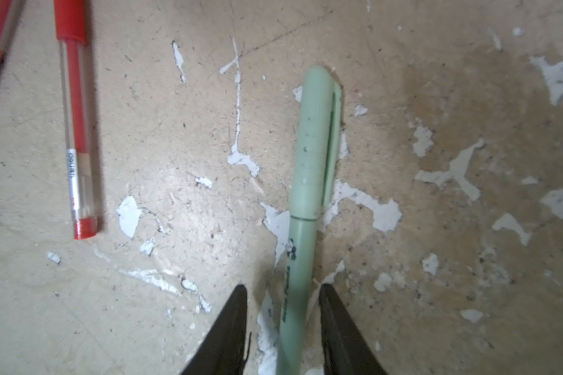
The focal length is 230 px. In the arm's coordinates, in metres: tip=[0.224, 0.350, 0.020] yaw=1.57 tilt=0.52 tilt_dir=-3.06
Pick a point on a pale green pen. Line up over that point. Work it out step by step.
Pale green pen: pixel (317, 142)
Spot straight below the gripper: (282, 299)
Offset right in the image ≈ 0.015 m
Offset up in the image ≈ 0.060 m
Image right, in the arm's axes = (cos(yaw), sin(yaw)) = (cos(1.57), sin(1.57)) = (0.001, 1.000)
Image up, in the arm's axes = (-sin(yaw), cos(yaw)) = (-1.000, 0.001)
Move = offset right × image right + offset up × image up = 0.015 × (0.001, 1.000) + 0.060 × (-1.000, 0.001) = (-0.060, 0.015) m
Goal = tip + move = (0.224, 0.350) + (-0.060, 0.015) = (0.164, 0.365) m
Length of the move = √((-0.060)² + 0.015²) = 0.062 m
Lined up already (within 0.02 m)? 0.062 ≥ 0.02, so no
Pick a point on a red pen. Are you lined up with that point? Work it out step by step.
Red pen: pixel (82, 174)
Spot straight below the gripper: (282, 299)
Offset right in the image ≈ -0.089 m
Offset up in the image ≈ 0.047 m
Image right, in the arm's axes = (cos(yaw), sin(yaw)) = (cos(1.57), sin(1.57)) = (0.001, 1.000)
Image up, in the arm's axes = (-sin(yaw), cos(yaw)) = (-1.000, 0.001)
Move = offset right × image right + offset up × image up = -0.089 × (0.001, 1.000) + 0.047 × (-1.000, 0.001) = (-0.047, -0.089) m
Goal = tip + move = (0.224, 0.350) + (-0.047, -0.089) = (0.177, 0.261) m
Length of the move = √((-0.047)² + (-0.089)²) = 0.101 m
Lined up (within 0.02 m)? 0.101 ≥ 0.02, so no
